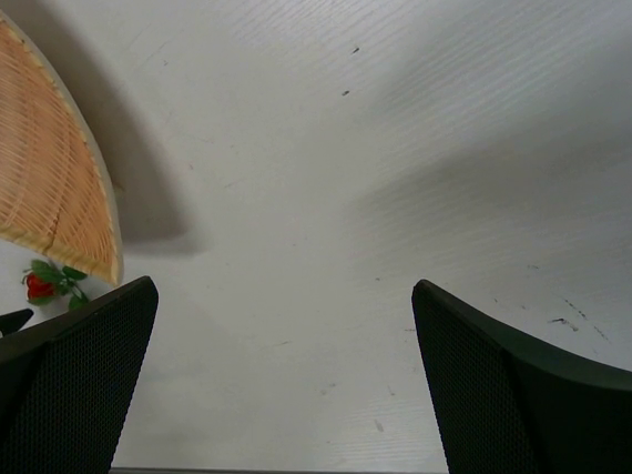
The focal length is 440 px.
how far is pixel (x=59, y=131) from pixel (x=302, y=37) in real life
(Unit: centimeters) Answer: 21.6 cm
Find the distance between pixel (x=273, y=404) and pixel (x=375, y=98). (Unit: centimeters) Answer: 30.1 cm
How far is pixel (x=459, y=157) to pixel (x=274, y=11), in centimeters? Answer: 12.1 cm
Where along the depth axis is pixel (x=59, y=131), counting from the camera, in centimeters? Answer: 32.5 cm
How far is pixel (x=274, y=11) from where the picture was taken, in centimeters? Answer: 22.3 cm
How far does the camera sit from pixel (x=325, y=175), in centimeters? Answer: 26.1 cm
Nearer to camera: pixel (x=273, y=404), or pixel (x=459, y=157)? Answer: Pixel (x=459, y=157)
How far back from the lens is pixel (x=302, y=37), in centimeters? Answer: 22.4 cm
